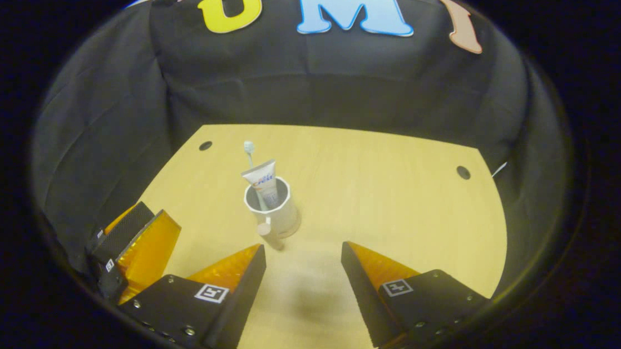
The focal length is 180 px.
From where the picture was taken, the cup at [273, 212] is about 26.0 centimetres away.
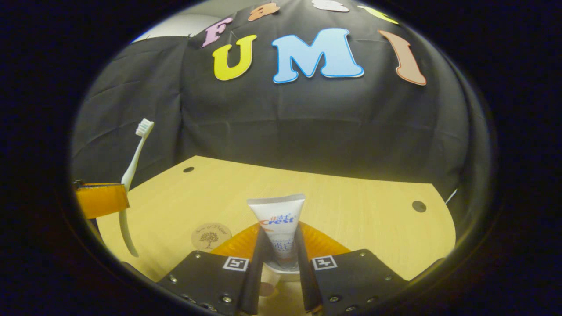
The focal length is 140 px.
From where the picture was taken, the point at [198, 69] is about 64.2 centimetres away.
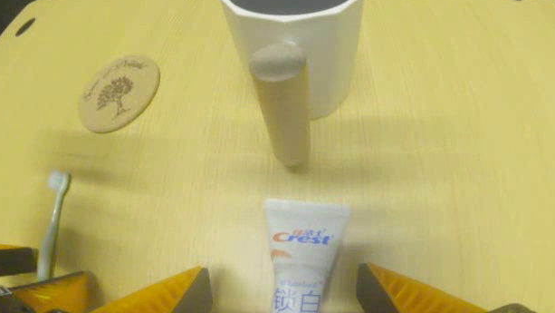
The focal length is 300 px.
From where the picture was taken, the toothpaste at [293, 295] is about 13.9 centimetres away.
